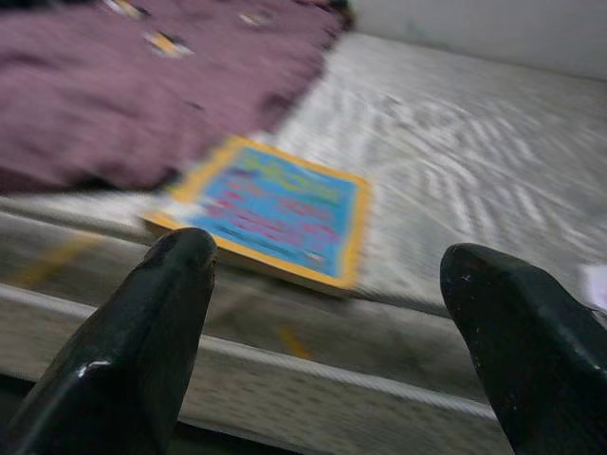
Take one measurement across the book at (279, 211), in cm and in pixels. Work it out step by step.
Actual span ≈ 16.5 cm
Opposite edges: (183, 178), (363, 240)
Span in the image = √((363 - 183)² + (240 - 178)²) = 190 px
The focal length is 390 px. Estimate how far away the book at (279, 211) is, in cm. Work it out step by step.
Distance from the camera = focal length × actual span / span in the image = 390 × 16.5 / 190 = 33.9 cm
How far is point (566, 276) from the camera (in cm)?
34.0
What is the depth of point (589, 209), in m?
0.459
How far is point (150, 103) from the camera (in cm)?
38.0
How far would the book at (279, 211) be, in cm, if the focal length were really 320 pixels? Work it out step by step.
Distance from the camera = focal length × actual span / span in the image = 320 × 16.5 / 190 = 27.8 cm
